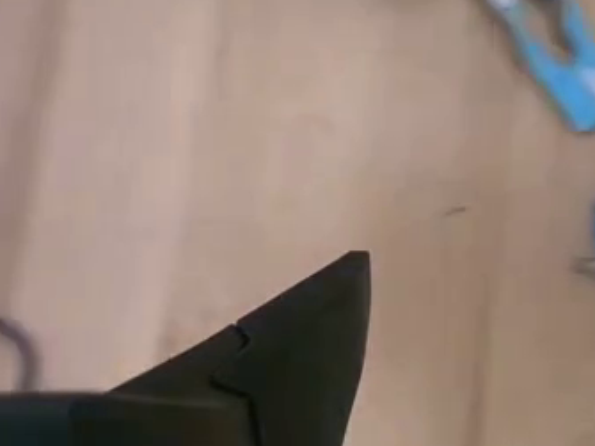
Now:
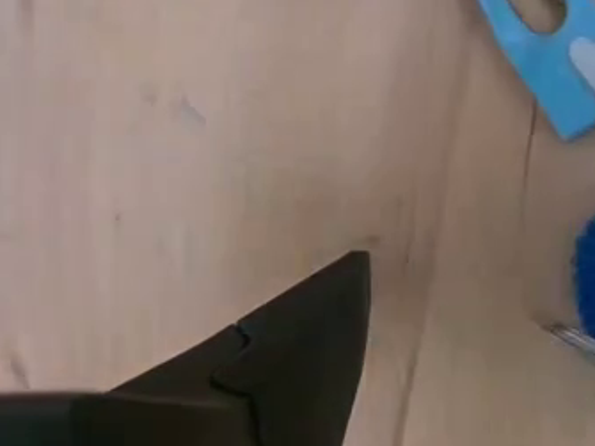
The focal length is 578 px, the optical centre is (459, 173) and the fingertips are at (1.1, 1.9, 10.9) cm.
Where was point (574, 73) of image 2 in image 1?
[585, 90]
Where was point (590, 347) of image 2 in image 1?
out of view
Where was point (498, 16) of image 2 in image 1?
[534, 57]
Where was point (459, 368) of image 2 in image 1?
[518, 300]
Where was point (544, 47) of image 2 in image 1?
[564, 75]
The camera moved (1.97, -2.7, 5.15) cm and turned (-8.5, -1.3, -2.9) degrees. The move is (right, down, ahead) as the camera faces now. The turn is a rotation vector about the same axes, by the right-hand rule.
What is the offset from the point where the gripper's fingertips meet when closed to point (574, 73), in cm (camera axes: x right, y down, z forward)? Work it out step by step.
In image 1: (585, 90)
Lens distortion: small
Corrected for the turn = (585, 90) rotated by (8.5, 1.3, 2.9) degrees = (610, 6)
Shift in y = 6 - 73 = -67 px
Pixels from centre = 6 - 173 = -167 px
Depth = (focal length · move down - pixels from centre · move ahead) / shift = (578 · (-2.7) - (-167) · 5.15) / (-67) = (-1560.6 - (-860.05)) / (-67) = -700.55 / (-67) = 10.5 cm
Right of the camera = (x - centre x) · depth / focal length = (574 - 459) · 10.5 / 578 = 2.1 cm
Down from the camera = (y - centre y) · depth / focal length = (73 - 173) · 10.5 / 578 = -1.8 cm
From the fingertips = (right, down, depth) - fingertips = (2.1, -1.8, 10.5) - (1.1, 1.9, 10.9) = (1.0, -3.7, -0.4) cm
Between the fingers? no
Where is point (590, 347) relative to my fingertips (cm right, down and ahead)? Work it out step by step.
In image 1: out of view, so can't triangulate
Estimated depth ≈ 11.1 cm
Right of the camera = (x - centre x) · depth / focal length = (590 - 459) · 11.1 / 578 = 2.5 cm
Down from the camera = (y - centre y) · depth / focal length = (347 - 173) · 11.1 / 578 = 3.3 cm
From the fingertips = (right, down, depth) - fingertips = (2.5, 3.3, 11.1) - (1.1, 1.9, 10.9) = (1.4, 1.4, 0.2) cm
Between the fingers? maybe
